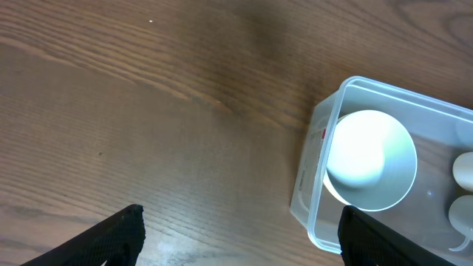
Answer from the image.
How far off are the gripper fingertips from the container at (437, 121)? (in millimetres) A rough figure will do. 329
